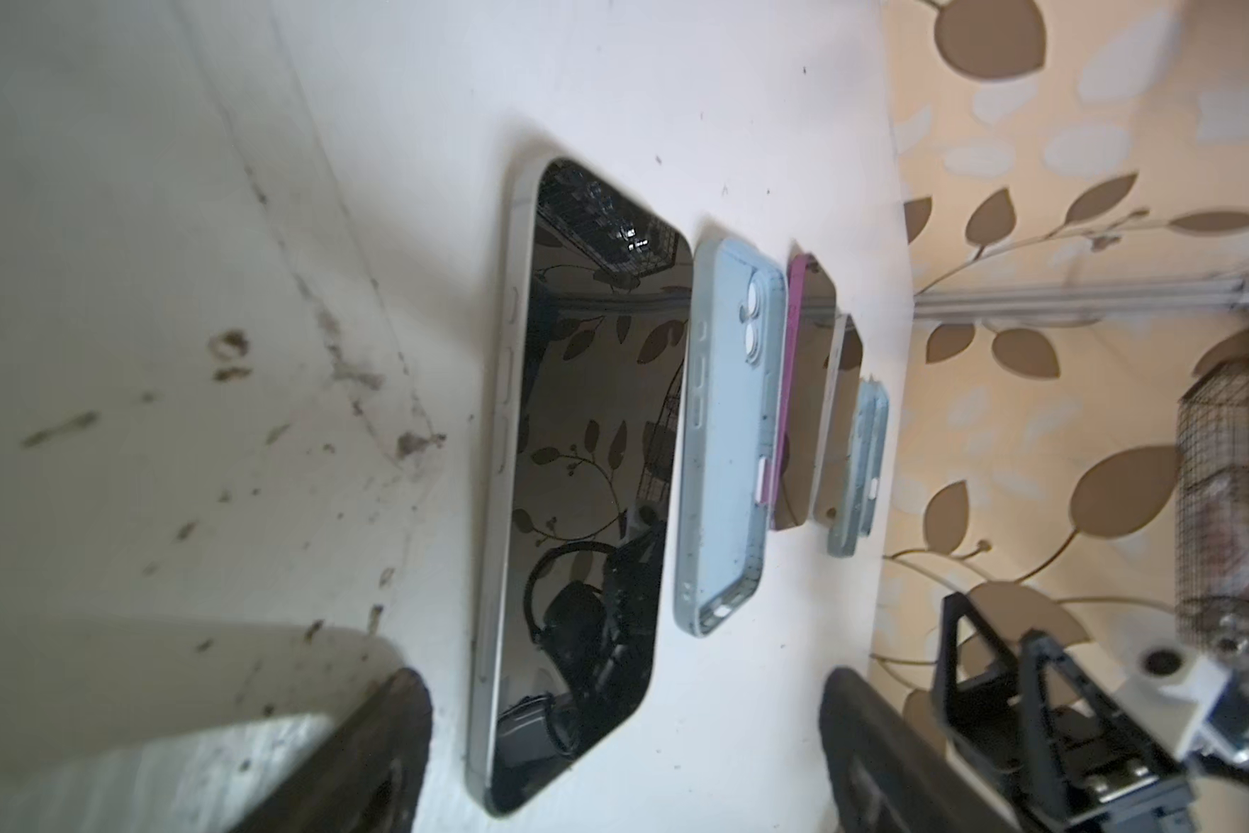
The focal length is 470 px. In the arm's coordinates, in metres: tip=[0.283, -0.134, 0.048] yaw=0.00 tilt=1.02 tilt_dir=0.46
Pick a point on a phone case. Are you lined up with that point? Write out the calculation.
Phone case: at (736, 359)
Going straight down, the gripper lands at: (516, 653)
Error right in the image ≈ 0.133 m
Error up in the image ≈ 0.070 m
Image right, in the arm's axes = (cos(yaw), sin(yaw)) = (cos(0.00), sin(0.00)) = (1.000, 0.000)
Image up, in the arm's axes = (-sin(yaw), cos(yaw)) = (0.000, 1.000)
Move = error right × image right + error up × image up = 0.133 × (1.000, 0.000) + 0.070 × (0.000, 1.000) = (0.133, 0.070) m
New position = tip + move = (0.283, -0.134) + (0.133, 0.070) = (0.416, -0.064) m
Length of the move = √(0.133² + 0.070²) = 0.150 m
Lined up (within 0.02 m)? 0.150 ≥ 0.02, so no
